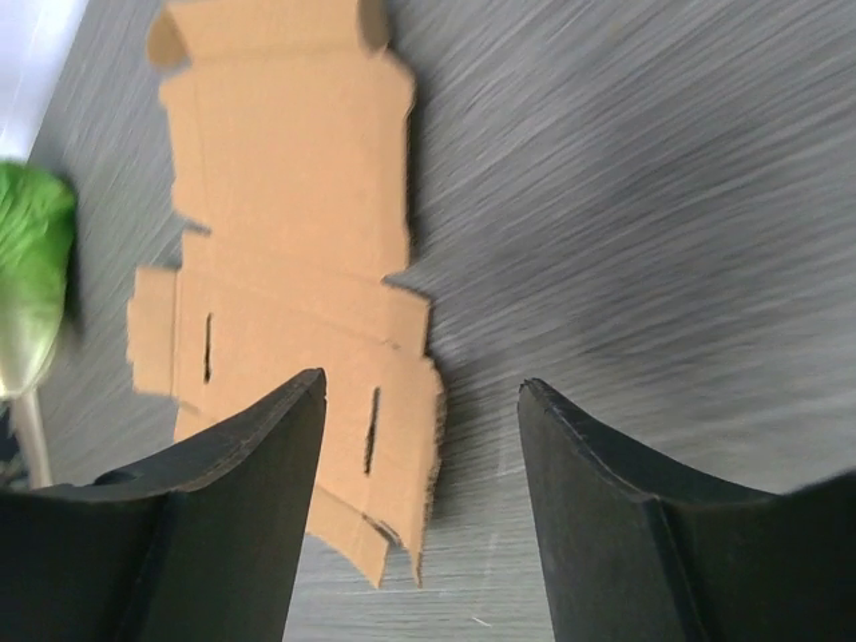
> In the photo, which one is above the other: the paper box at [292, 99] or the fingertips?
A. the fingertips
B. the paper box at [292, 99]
B.
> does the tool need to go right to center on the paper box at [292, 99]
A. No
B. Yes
A.
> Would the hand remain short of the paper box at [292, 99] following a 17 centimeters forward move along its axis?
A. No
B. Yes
A.
